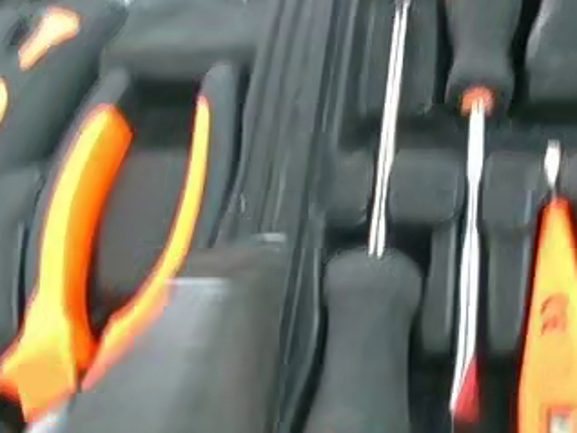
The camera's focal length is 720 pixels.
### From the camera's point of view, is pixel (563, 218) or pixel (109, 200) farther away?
pixel (109, 200)

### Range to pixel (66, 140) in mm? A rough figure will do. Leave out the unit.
208

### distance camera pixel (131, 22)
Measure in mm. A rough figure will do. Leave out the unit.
230

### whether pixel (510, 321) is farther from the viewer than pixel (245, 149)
No

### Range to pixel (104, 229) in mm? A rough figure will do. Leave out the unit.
197

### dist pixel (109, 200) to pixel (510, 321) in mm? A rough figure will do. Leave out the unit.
111

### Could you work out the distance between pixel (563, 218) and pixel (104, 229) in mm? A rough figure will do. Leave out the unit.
117

